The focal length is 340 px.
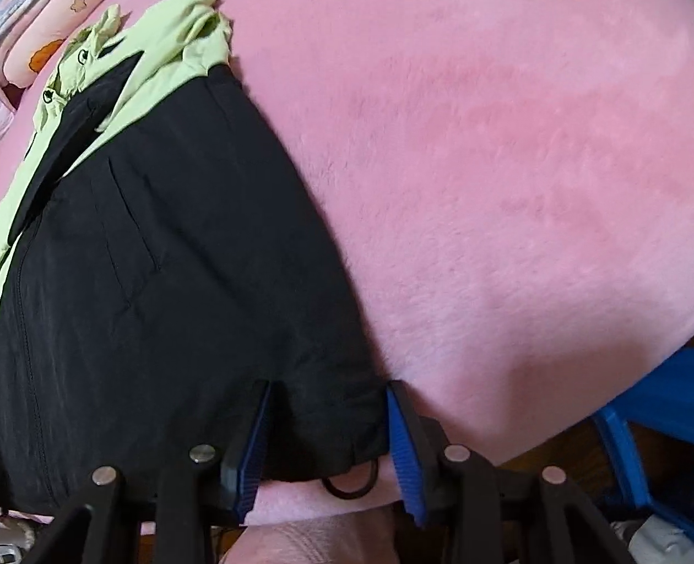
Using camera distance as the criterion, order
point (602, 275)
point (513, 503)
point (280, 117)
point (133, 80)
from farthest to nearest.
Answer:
1. point (133, 80)
2. point (280, 117)
3. point (602, 275)
4. point (513, 503)

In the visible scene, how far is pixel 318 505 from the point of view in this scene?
0.109m

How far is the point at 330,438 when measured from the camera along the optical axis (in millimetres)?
104

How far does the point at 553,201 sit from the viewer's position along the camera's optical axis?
0.094 meters

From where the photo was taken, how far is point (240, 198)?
0.441 ft

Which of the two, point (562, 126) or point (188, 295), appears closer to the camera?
point (562, 126)

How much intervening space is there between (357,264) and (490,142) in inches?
2.60

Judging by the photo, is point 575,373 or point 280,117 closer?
point 575,373

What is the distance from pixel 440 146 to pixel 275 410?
0.111 metres

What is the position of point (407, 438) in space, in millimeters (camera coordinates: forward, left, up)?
(83, -17, -42)

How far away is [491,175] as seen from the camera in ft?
0.338

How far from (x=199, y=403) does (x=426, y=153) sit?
12.9 cm

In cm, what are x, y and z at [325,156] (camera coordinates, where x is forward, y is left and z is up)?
(12.9, 0.8, 5.1)

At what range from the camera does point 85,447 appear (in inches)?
4.91

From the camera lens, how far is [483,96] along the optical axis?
0.110 metres

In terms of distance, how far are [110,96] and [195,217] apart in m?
0.242

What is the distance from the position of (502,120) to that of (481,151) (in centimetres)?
1.7

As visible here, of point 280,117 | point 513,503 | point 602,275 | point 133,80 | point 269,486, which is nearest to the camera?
point 513,503

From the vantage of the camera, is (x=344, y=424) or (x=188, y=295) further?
(x=188, y=295)

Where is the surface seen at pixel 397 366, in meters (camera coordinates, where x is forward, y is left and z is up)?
(0.104, -0.016, -0.027)

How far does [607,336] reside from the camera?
81 millimetres

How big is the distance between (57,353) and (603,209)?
28.3 centimetres

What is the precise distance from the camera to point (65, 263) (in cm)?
16.4
